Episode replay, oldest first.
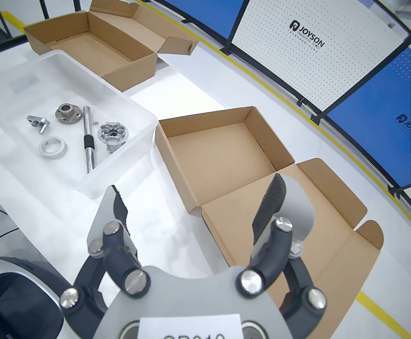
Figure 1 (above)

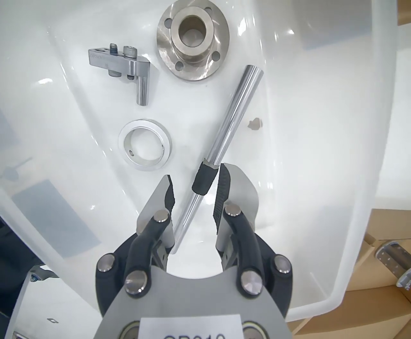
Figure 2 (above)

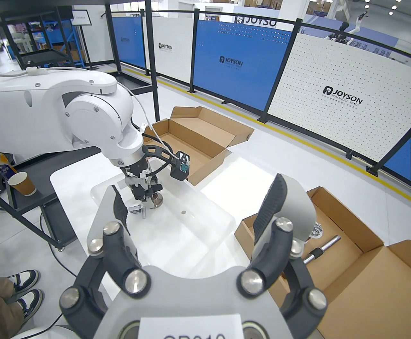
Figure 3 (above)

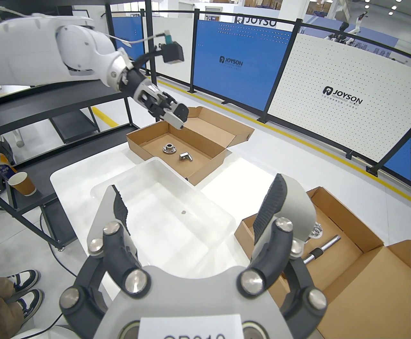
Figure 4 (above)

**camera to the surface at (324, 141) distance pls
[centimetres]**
163.7 centimeters

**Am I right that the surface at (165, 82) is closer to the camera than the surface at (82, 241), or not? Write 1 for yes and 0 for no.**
0

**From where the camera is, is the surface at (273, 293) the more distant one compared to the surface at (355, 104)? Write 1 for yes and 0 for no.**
0

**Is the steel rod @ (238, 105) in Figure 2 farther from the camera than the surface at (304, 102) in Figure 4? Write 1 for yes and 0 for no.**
0

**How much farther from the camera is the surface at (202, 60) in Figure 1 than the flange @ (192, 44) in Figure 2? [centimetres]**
148.6 centimeters

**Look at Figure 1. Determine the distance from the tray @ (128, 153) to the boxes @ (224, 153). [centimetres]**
23.4 centimeters

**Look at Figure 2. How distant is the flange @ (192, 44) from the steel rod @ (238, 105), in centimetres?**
6.4 centimeters

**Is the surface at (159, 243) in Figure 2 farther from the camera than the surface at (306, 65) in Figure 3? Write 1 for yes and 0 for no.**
0

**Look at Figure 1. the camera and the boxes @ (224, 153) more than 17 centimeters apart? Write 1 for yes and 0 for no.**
1

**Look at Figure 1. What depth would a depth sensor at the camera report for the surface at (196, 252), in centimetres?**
28.8 centimeters

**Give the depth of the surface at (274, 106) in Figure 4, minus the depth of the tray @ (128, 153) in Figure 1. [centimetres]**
153.5 centimeters

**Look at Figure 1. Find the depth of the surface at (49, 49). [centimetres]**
38.3 centimeters

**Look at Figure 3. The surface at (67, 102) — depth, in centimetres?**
20.3 centimeters

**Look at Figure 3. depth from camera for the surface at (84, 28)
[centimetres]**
262.1 centimeters

